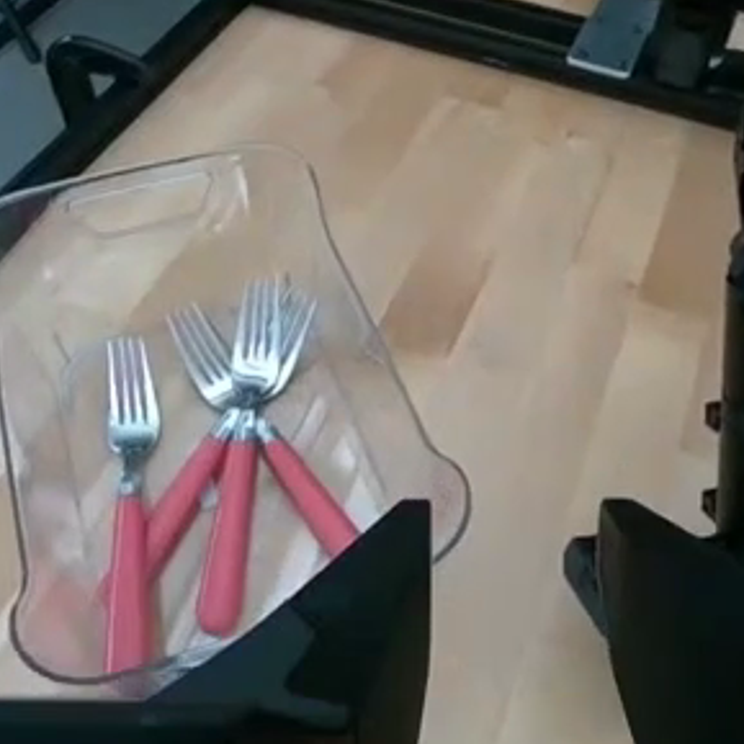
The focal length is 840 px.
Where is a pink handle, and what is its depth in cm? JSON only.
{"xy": [230, 534], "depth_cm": 40.7}
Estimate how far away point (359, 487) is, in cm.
43.9
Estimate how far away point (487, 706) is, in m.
0.375
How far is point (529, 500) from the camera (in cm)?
43.9
